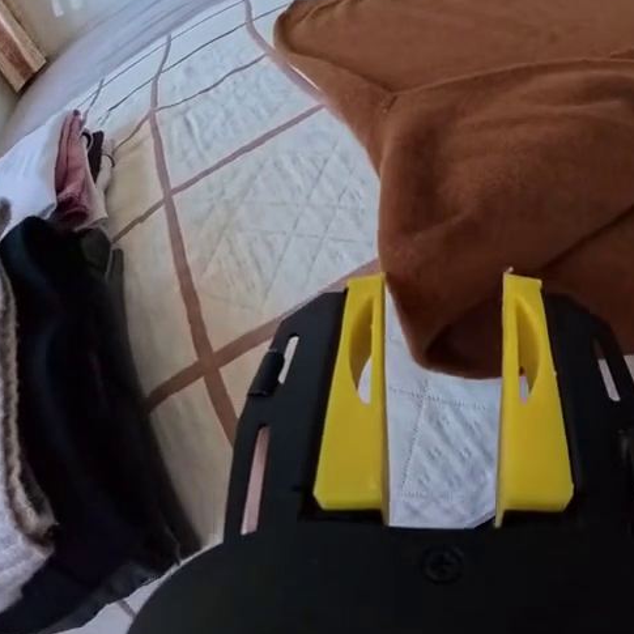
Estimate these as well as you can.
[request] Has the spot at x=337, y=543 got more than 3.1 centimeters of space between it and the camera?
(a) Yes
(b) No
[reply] a
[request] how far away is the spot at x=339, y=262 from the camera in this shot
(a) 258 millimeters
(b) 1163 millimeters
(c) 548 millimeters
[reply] a
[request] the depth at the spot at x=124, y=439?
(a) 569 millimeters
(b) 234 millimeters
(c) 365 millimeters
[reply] b
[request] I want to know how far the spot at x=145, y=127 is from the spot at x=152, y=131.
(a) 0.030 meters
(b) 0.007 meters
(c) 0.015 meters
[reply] a
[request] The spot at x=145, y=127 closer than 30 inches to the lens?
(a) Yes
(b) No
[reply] a
